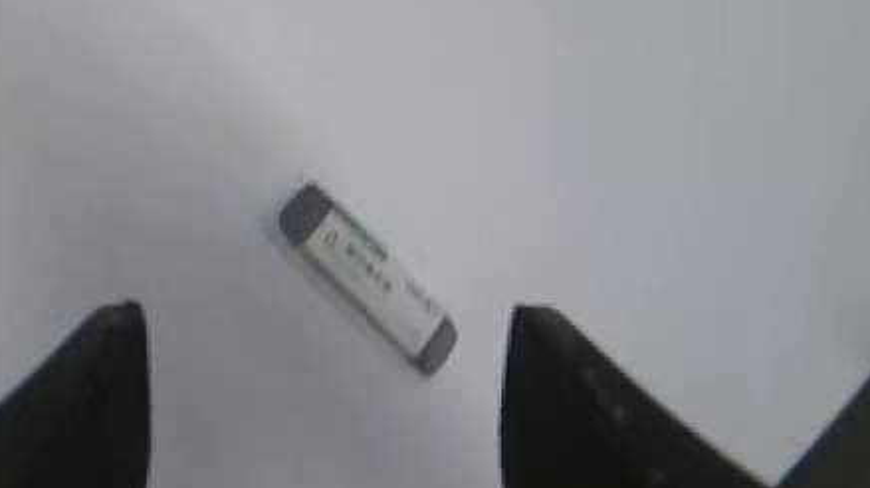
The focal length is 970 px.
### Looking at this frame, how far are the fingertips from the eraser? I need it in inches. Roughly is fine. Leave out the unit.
6

